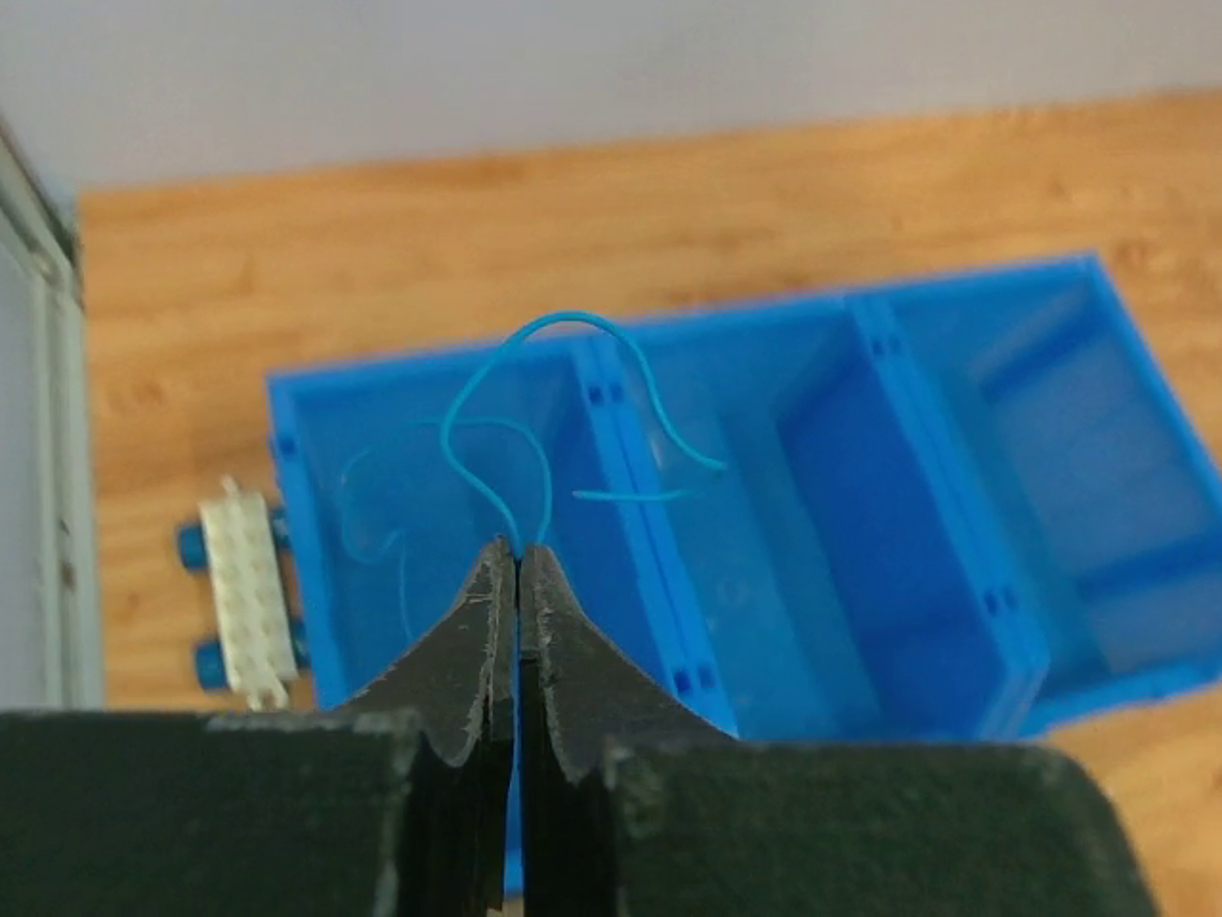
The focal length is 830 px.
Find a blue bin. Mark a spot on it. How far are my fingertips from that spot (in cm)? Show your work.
Where the fingertips would meet: pixel (516, 563), depth ≈ 14.9 cm
Blue bin: pixel (1085, 482), depth ≈ 47.7 cm
Ahead = object depth - fingertip depth = 47.7 - 14.9 = 32.8 cm
Right of the fingertips ≈ 32.8 cm
Down from the fingertips ≈ -0.8 cm
Total distance = √(ahead² + right² + down²) = √(32.8² + 32.8² + (-0.8)²) = 46.4 cm
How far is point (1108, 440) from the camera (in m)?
0.458
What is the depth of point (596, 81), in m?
0.538
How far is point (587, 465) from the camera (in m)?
0.397
